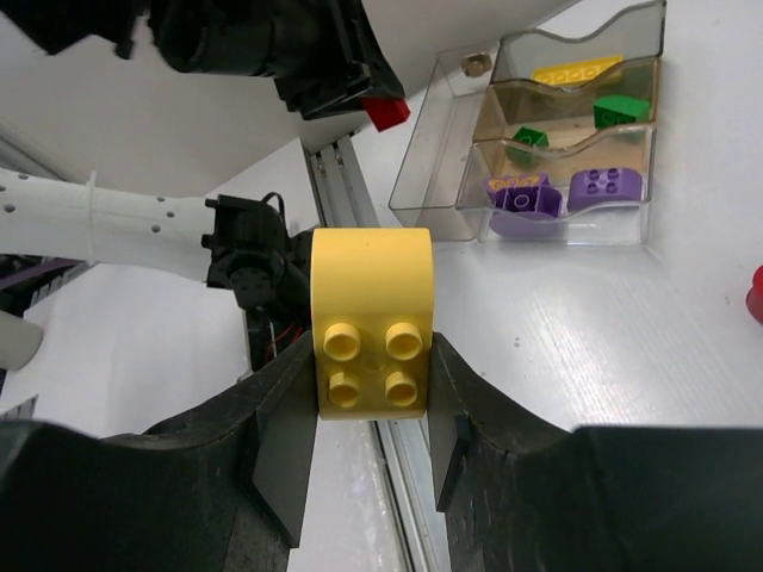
**Question:** Picture-wise, does getting the small green brick at column 613, row 110 to the yellow brick at column 372, row 274 require moving it down or up?
**Answer:** Down.

**Question:** The small green brick at column 613, row 110 is the target. Which way does the yellow brick at column 372, row 274 have to move in the image to reach it, right or left?
**Answer:** Right.

**Question:** If someone dragged the yellow brick at column 372, row 274 to the small green brick at column 613, row 110, would that drag bring the object closer to the camera or farther from it?
**Answer:** Farther.

**Question:** Is the width of the yellow brick at column 372, row 274 under 2 centimeters?
**Answer:** No.

